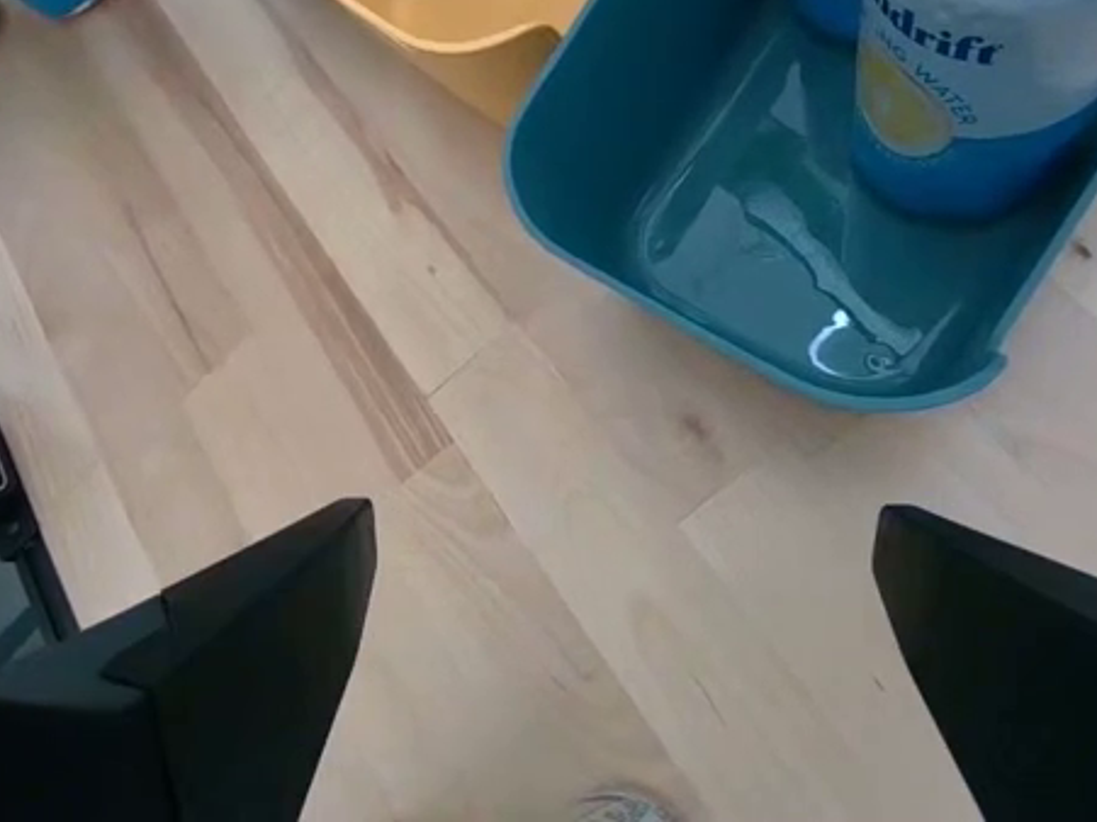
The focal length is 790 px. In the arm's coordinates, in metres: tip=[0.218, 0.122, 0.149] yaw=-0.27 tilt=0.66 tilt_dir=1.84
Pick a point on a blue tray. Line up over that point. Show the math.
Blue tray: at (682, 186)
Spot straight below the gripper: (763, 537)
Gap right in the picture ~ -0.023 m
Gap up in the picture ~ 0.125 m
Picture right, in the arm's axes = (cos(yaw), sin(yaw)) = (cos(-0.27), sin(-0.27)) = (0.964, -0.267)
Picture up, in the arm's axes = (-sin(yaw), cos(yaw)) = (0.267, 0.964)
Move = gap right * picture right + gap up * picture up = -0.023 * (0.964, -0.267) + 0.125 * (0.267, 0.964) = (0.011, 0.127) m
New position = tip + move = (0.218, 0.122) + (0.011, 0.127) = (0.229, 0.249) m
Distance to move = sqrt(0.011**2 + 0.127**2) = 0.127 m
Lined up before moving (within 0.02 m)? 0.127 >= 0.02, so no
